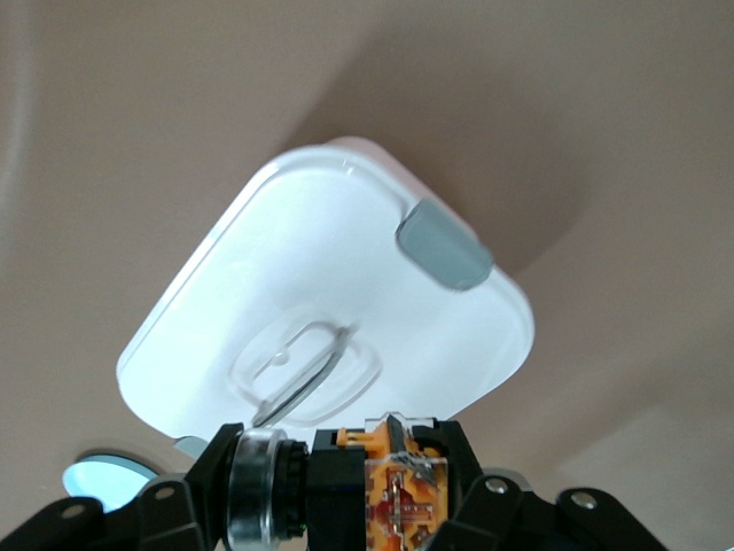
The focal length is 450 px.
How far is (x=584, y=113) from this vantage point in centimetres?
37.4

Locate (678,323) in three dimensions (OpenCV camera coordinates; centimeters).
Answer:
(33.4, 5.0, 47.6)

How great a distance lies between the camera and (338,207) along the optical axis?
271 mm

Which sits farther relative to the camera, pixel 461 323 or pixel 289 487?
pixel 461 323

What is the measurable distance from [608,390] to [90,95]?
2.104 ft

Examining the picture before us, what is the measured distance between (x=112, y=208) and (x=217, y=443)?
0.41 metres

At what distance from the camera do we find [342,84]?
381 millimetres

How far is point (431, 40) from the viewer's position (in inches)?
14.07

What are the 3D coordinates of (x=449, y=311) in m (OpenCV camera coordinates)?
(0.054, 0.024, 0.304)

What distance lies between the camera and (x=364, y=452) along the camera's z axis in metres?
0.13

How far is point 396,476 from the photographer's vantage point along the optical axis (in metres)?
0.13

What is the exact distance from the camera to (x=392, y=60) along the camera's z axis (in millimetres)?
368

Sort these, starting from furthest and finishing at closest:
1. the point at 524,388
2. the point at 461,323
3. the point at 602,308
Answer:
the point at 524,388
the point at 602,308
the point at 461,323

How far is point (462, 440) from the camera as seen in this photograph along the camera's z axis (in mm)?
138

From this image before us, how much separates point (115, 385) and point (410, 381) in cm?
47.7

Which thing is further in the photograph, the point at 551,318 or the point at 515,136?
the point at 551,318

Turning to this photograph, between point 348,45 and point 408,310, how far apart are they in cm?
22.6

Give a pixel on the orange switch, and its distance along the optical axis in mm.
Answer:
(367, 482), 129 mm
